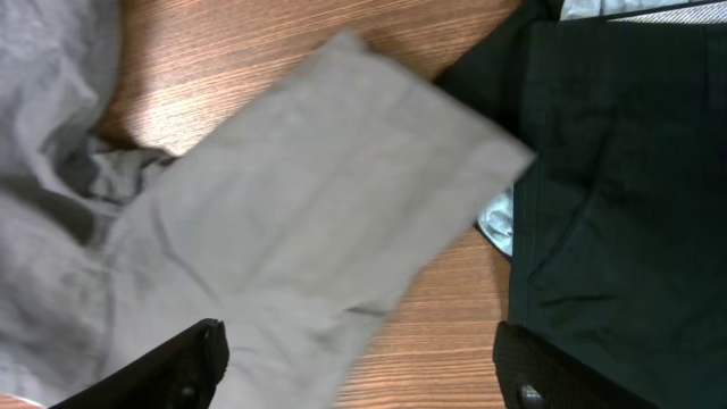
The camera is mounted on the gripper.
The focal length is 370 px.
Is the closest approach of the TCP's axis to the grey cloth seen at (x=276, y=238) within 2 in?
No
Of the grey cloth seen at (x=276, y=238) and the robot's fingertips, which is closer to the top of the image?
The grey cloth seen at (x=276, y=238)
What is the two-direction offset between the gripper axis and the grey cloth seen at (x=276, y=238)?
Left by 2.8 in, down by 3.3 in
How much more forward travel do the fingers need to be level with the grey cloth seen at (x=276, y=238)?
7.8 in
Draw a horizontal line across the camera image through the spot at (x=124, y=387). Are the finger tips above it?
Yes
